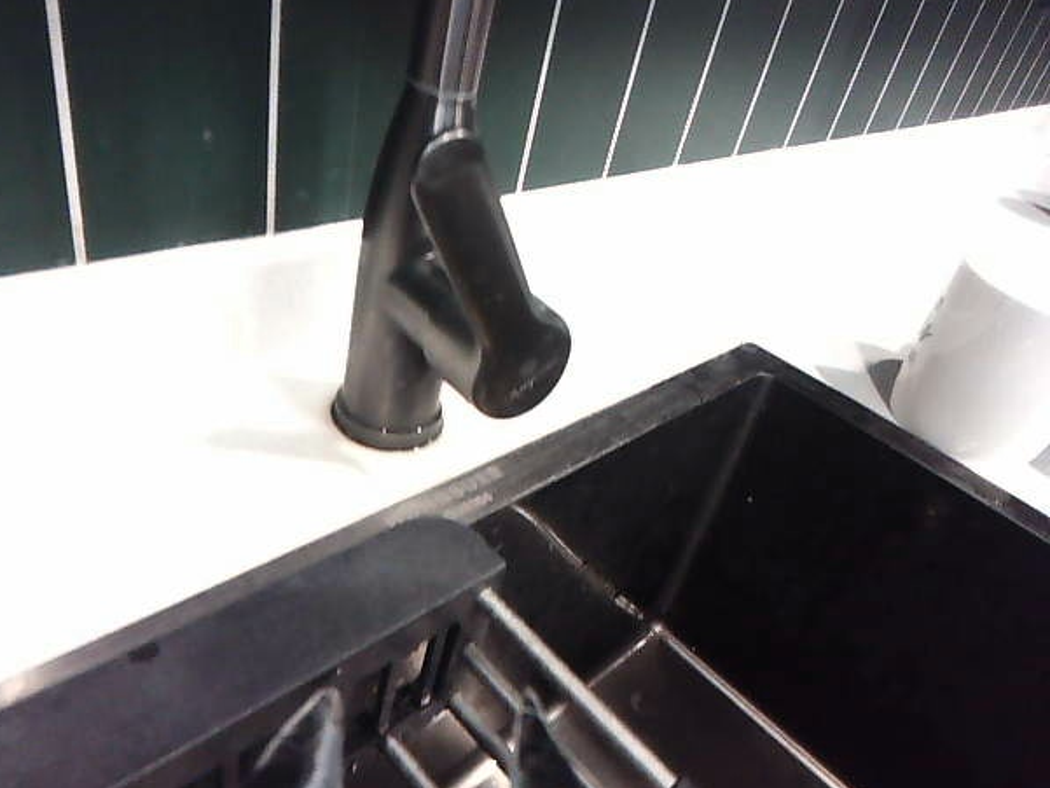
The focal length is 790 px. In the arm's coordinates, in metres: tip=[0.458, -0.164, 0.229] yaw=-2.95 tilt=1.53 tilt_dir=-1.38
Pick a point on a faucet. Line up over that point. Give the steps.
Faucet: at (446, 308)
Where the gripper would land: below the picture
Error right in the picture ≈ -0.009 m
Error up in the picture ≈ 0.183 m
Picture right, in the arm's axes = (cos(yaw), sin(yaw)) = (cos(-2.95), sin(-2.95)) = (-0.982, -0.190)
Picture up, in the arm's axes = (-sin(yaw), cos(yaw)) = (0.190, -0.982)
Move = error right × picture right + error up × picture up = -0.009 × (-0.982, -0.190) + 0.183 × (0.190, -0.982) = (0.044, -0.178) m
New position = tip + move = (0.458, -0.164) + (0.044, -0.178) = (0.502, -0.342) m
Distance to move = √(0.044² + (-0.178)²) = 0.183 m
Already lined up (within 0.02 m)? 0.183 ≥ 0.02, so no
